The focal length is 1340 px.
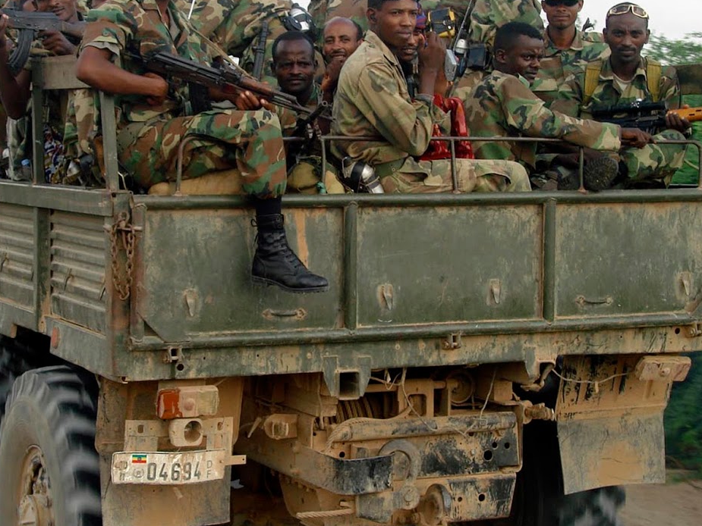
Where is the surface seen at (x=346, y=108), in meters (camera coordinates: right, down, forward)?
(-0.02, -0.58, 5.07)

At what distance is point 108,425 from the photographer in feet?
14.4

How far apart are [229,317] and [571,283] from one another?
1264mm

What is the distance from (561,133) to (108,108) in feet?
6.04

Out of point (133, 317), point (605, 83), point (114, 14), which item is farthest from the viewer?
point (605, 83)

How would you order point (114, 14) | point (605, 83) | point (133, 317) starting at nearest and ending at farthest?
point (133, 317)
point (114, 14)
point (605, 83)

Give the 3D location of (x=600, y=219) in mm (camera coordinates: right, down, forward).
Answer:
(884, -155, 4825)

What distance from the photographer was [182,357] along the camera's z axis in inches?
165

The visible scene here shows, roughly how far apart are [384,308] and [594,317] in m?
0.82

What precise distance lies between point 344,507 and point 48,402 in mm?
1075

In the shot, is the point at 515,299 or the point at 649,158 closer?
the point at 515,299

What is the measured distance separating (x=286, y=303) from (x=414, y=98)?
49.2 inches

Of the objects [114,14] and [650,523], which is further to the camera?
[650,523]

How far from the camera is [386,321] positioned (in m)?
4.49

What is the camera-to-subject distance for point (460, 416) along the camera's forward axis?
472 cm

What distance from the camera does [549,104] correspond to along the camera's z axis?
6.19 m

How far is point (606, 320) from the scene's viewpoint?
4798mm

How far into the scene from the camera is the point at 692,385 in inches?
305

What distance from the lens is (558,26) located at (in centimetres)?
713

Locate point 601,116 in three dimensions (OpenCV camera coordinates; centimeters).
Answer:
(110, -65, 598)

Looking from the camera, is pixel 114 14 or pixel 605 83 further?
pixel 605 83

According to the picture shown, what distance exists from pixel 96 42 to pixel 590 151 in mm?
1881

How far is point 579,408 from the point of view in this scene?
505 centimetres
